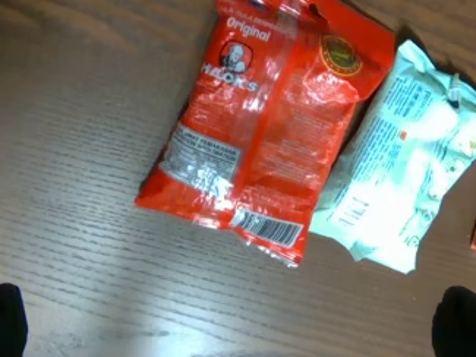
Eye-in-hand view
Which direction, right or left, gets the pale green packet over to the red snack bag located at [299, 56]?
left
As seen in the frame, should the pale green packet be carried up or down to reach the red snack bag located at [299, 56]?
up
